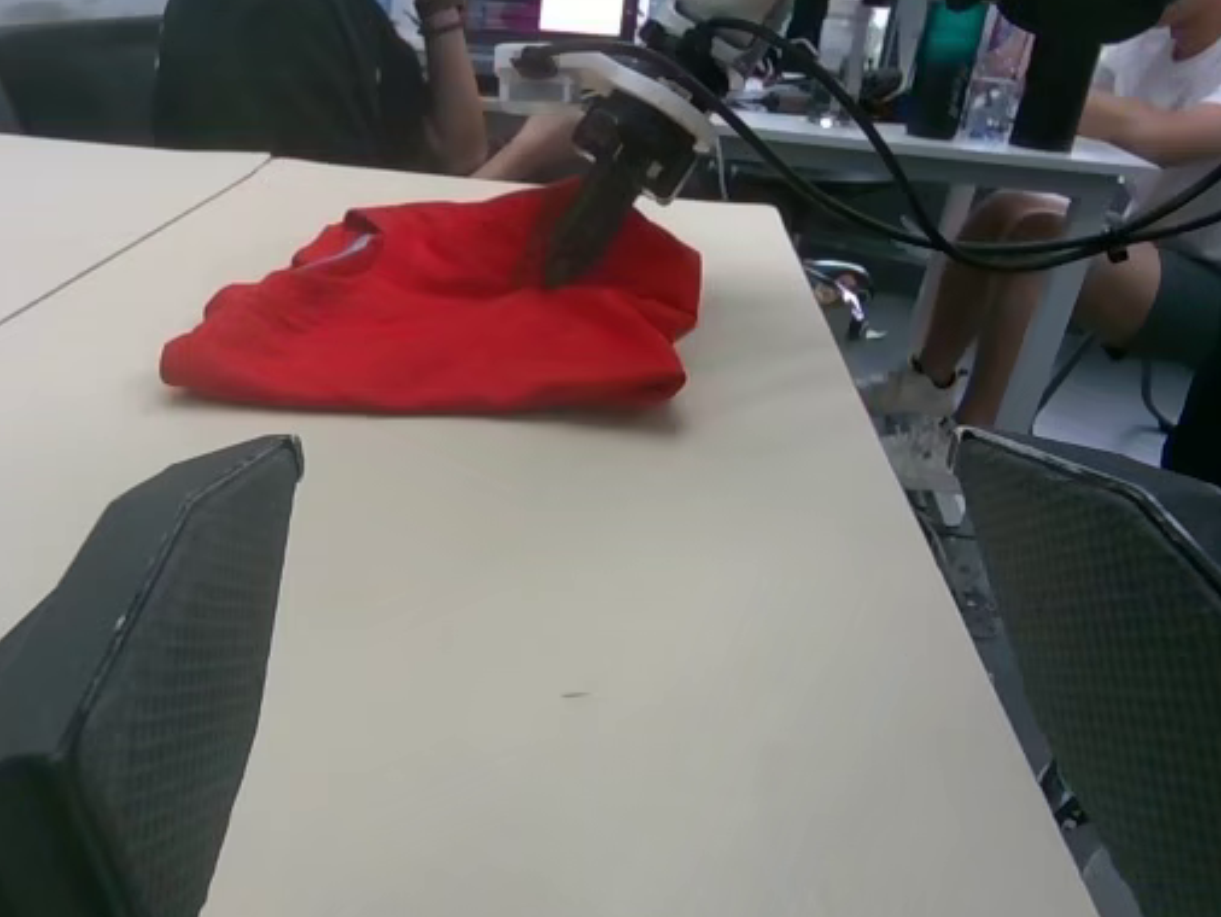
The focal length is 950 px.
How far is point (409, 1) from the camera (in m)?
1.048
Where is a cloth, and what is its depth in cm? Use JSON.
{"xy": [416, 307], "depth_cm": 46.0}
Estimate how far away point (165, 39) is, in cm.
93.3
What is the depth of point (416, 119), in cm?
105.9
